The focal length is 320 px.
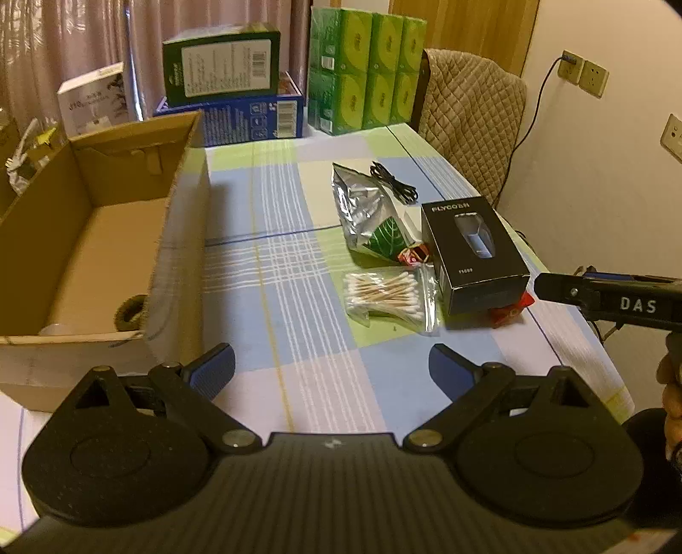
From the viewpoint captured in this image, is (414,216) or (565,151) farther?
(565,151)

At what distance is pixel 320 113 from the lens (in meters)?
0.594

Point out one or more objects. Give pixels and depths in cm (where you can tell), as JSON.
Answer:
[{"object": "open cardboard box", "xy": [85, 239], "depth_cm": 35.0}, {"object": "black cable", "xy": [394, 186]}, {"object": "black shaver box", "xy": [475, 252], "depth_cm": 27.8}, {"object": "brown ring", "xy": [128, 315]}, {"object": "silver foil pouch", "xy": [367, 213], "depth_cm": 38.2}]

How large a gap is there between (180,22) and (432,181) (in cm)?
136.2

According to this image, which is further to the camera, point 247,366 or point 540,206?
point 540,206

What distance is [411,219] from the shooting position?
1.346ft

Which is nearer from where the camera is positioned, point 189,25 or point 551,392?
point 551,392

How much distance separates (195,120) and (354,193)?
23.4 cm

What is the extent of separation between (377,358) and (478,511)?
0.254 metres

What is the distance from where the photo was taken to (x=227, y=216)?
1.344ft

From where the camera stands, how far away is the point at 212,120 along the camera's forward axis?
0.502 m

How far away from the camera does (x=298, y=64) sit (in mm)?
1293

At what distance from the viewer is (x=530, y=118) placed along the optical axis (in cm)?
79.3

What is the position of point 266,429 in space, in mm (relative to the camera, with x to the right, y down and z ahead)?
(-54, 130, 231)

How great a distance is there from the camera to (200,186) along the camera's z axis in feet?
1.144

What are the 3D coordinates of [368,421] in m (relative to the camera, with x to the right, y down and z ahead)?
(0.030, 0.127, 0.243)

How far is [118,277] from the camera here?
314 mm

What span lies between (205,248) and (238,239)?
4.4 cm
